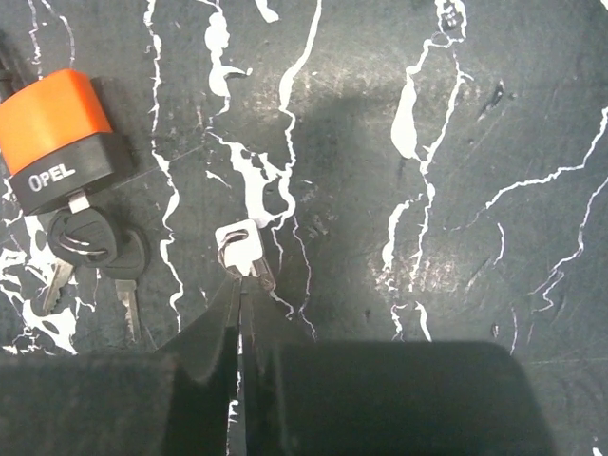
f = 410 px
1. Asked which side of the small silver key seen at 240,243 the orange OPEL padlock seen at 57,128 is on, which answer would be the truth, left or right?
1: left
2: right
1
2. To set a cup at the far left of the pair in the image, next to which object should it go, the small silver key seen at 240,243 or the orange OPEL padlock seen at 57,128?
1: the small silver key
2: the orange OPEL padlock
2
